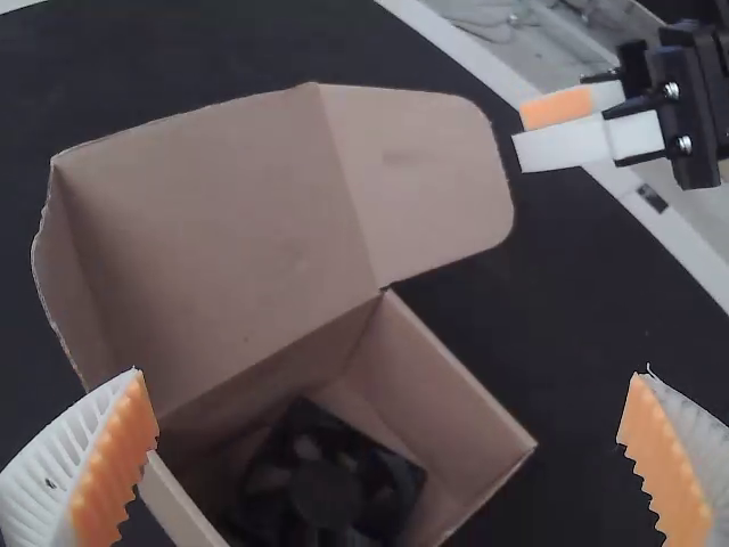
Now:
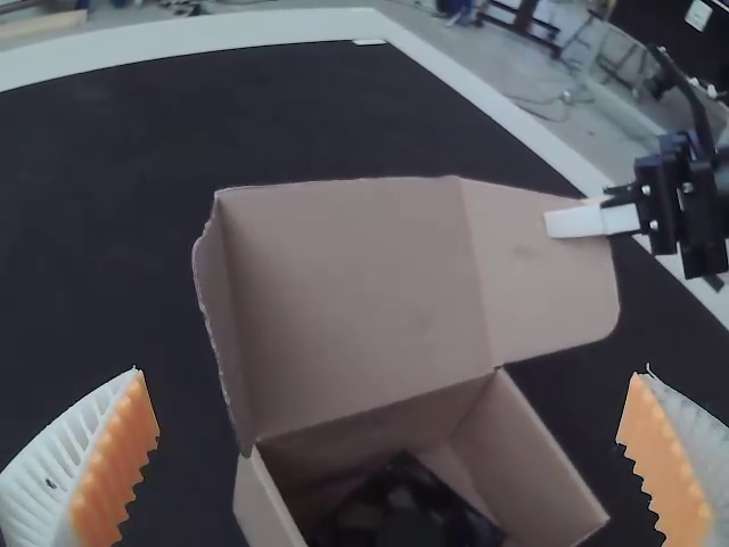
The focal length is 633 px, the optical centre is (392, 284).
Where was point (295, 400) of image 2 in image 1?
[156, 331]
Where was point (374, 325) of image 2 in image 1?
[241, 247]
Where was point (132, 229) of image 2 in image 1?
[37, 164]
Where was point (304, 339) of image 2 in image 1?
[164, 265]
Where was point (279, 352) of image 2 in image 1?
[137, 280]
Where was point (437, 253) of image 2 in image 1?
[315, 168]
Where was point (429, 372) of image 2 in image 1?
[307, 296]
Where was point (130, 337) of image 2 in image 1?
[27, 274]
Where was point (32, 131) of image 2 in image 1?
out of view
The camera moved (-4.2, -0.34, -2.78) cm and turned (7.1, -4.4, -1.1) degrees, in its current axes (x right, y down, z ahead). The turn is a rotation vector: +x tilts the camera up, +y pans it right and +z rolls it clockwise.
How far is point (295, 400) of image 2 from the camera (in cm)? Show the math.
In image 1: (156, 331)
Lens distortion: too large to triangulate
Depth by eye ≈ 31.1 cm
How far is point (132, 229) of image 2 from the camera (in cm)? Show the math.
In image 1: (37, 164)
Lens distortion: too large to triangulate
Depth by eye ≈ 52.3 cm
